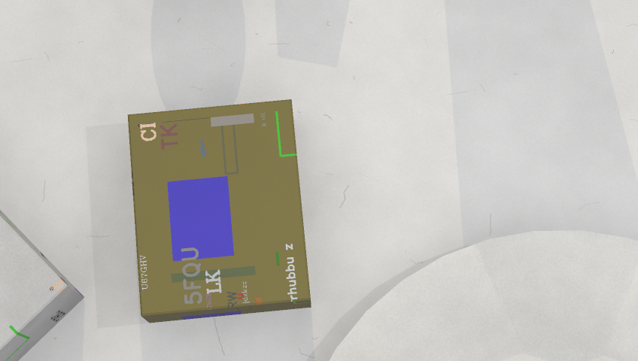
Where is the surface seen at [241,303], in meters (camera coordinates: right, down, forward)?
(-0.033, 0.052, 0.530)

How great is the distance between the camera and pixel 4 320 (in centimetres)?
51.8

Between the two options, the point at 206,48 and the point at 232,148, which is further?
the point at 206,48

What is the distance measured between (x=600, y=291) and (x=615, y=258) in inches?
0.61

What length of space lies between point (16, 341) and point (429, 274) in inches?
6.94

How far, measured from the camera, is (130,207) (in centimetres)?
56.9

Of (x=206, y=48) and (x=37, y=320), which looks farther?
(x=206, y=48)

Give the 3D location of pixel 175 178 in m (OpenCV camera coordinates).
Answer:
(-0.061, -0.001, 0.542)

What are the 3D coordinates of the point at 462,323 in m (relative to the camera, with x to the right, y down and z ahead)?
(0.062, 0.062, 0.546)

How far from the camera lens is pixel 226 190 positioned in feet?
1.77

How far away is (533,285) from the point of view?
0.55m

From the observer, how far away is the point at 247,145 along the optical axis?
0.55m

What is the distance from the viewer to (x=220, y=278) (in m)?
0.53

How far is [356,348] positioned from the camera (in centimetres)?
53.8

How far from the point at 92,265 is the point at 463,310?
0.541 ft

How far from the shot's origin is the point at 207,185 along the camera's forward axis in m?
0.54

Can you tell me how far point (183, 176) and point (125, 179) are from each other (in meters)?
0.04

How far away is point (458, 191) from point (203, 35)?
13.8 cm

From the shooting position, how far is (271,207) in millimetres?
539

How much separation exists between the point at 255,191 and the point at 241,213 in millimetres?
11

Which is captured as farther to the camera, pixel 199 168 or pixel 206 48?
pixel 206 48
